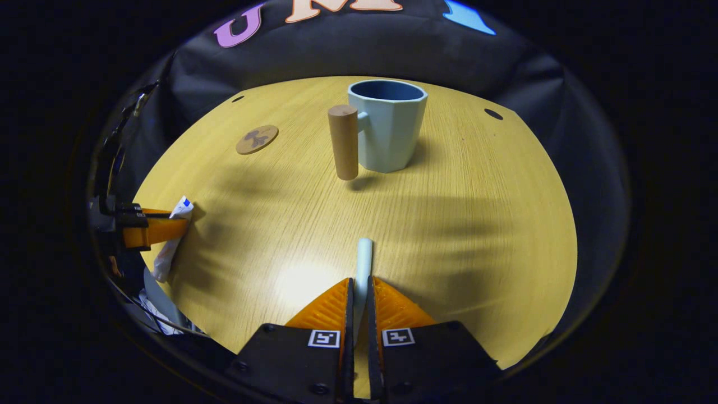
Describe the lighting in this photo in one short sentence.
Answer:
The table is lit from above, with a bright glare spot on its surface and dark surroundings.
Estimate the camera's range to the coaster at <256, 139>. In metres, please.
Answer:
Somewhere near 0.251 m.
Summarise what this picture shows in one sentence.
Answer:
A fisheye view shows a gripper with orange fingers holding a thin pale object over a wooden table, with a pale blue mug and a round wooden disc further back.
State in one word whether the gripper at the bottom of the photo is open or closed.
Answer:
Closed
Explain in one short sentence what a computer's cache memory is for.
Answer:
Cache memory keeps frequently used data close to the processor so it can be accessed quickly.
